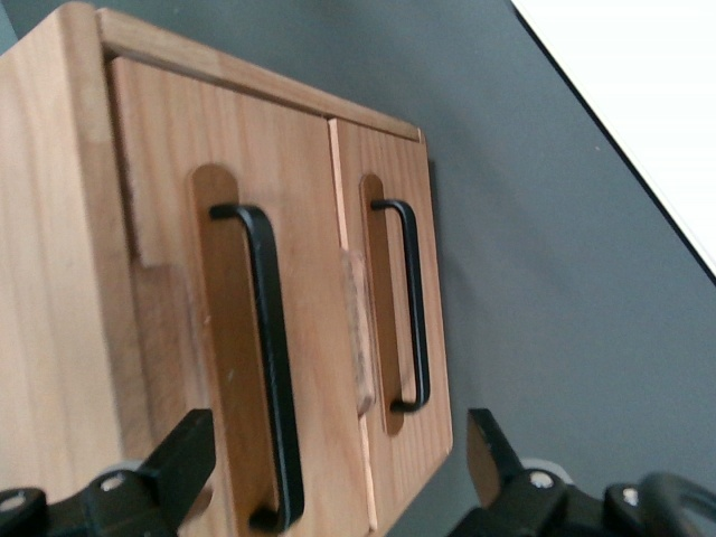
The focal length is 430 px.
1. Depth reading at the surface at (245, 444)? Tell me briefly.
8.1 inches.
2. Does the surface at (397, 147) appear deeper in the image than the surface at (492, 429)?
yes
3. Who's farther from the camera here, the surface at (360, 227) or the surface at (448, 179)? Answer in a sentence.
The surface at (448, 179) is further.
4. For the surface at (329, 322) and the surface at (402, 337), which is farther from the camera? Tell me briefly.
The surface at (402, 337).
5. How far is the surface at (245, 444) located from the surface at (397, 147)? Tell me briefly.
About 10.5 inches, straight-line.
